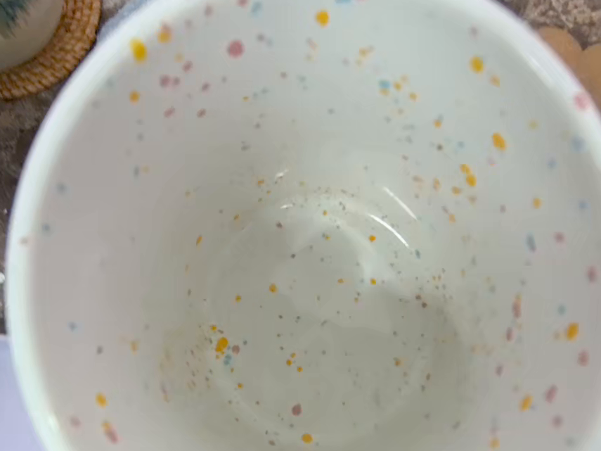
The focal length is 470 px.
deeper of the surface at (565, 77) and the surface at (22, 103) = surface at (22, 103)
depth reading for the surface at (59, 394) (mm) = 66
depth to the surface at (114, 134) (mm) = 80
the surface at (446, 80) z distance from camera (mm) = 86
